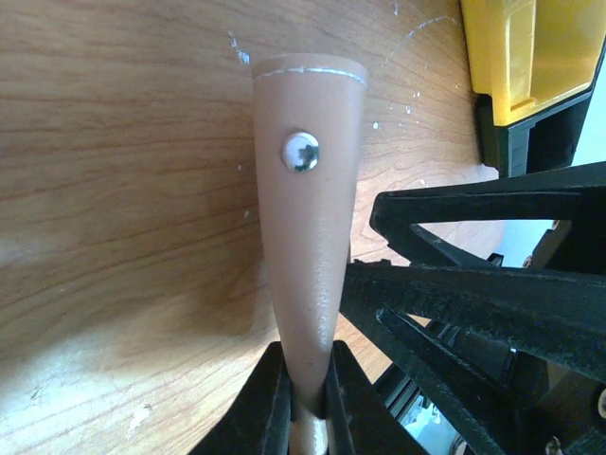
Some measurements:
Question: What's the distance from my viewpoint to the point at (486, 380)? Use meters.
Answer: 0.102m

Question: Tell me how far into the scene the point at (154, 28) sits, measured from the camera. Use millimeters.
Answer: 89mm

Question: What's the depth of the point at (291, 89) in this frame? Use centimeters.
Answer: 6.2cm

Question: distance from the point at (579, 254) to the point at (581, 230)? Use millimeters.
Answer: 9mm

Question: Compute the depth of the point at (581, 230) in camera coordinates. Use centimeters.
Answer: 10.8cm

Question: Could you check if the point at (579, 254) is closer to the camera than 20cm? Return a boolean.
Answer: True

